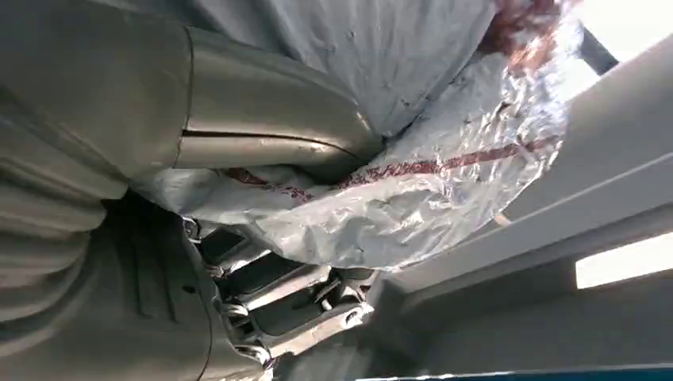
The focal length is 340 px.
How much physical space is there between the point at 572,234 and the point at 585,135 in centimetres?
83.5

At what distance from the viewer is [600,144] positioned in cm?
204.2

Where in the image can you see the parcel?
(413,183)

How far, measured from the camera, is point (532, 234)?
2.654 meters

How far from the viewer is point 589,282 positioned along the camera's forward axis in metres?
1.644

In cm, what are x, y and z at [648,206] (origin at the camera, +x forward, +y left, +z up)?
(215.9, -197.5, -8.8)

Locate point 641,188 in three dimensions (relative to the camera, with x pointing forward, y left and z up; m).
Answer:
(2.106, -1.887, 0.028)

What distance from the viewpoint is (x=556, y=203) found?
7.888 ft

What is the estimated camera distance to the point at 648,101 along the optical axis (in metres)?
1.819

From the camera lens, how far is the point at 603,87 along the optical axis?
1856mm

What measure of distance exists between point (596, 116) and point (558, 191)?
57.8cm

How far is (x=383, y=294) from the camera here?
371.4 cm

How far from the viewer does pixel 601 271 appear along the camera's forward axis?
1.623 metres
